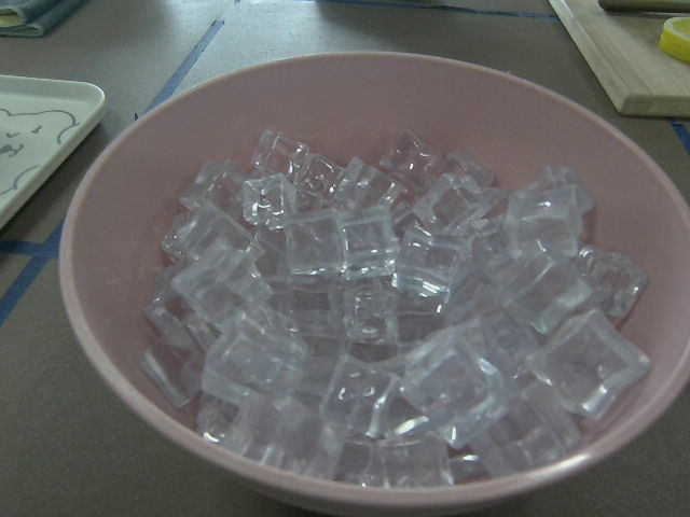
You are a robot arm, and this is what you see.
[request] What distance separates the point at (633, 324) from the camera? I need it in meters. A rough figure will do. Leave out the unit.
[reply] 0.17
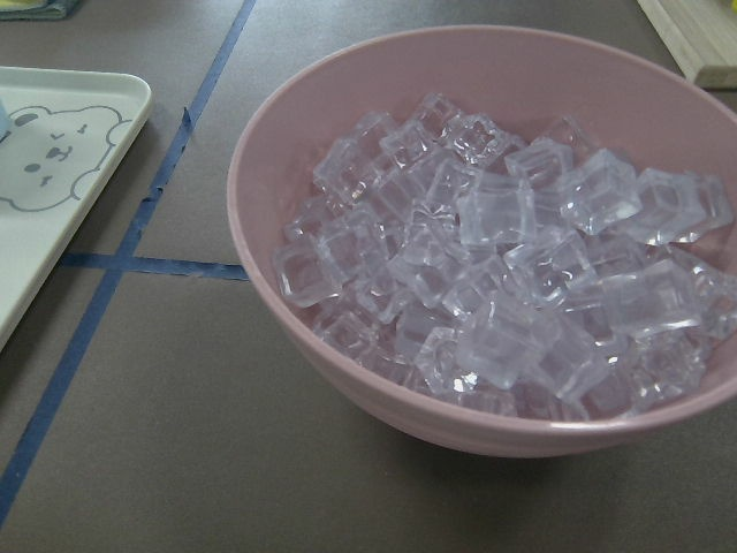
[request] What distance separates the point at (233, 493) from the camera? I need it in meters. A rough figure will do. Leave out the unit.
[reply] 0.22
